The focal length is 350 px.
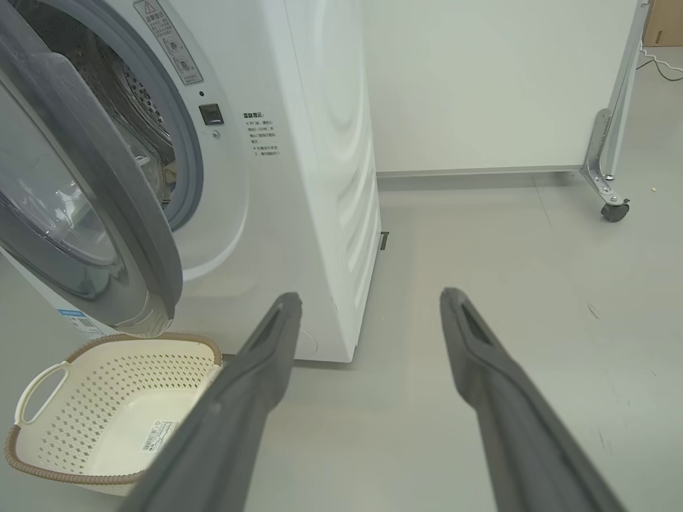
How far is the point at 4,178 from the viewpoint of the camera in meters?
0.510

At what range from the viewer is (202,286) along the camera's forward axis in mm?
562

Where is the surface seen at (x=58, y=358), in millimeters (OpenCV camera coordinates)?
(-633, 229, 822)

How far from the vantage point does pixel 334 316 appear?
1.792 feet

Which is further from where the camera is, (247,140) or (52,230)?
(52,230)

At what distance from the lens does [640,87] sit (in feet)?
4.945

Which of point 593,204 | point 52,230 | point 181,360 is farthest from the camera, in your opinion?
point 593,204

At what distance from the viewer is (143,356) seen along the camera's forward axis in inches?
25.30

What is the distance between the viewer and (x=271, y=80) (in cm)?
33.4

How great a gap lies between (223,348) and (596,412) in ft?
2.128

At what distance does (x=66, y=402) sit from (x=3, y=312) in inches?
25.05

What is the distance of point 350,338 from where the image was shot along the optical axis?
23.97 inches

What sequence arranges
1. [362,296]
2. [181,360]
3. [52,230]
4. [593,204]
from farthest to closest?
[593,204] → [362,296] → [181,360] → [52,230]

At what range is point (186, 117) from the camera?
0.395m

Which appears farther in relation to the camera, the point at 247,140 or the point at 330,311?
the point at 330,311

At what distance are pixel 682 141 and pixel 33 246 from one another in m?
1.749

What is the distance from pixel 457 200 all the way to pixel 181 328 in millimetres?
787

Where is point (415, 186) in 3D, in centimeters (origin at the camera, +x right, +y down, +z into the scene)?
(23.7, -22.1, 111.7)

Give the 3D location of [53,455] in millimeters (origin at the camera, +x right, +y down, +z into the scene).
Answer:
(-438, 304, 551)

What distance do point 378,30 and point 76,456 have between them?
1.028m

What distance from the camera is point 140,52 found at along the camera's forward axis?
35.6 cm

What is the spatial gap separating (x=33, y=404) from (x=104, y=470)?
319mm

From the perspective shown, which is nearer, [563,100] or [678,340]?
[678,340]
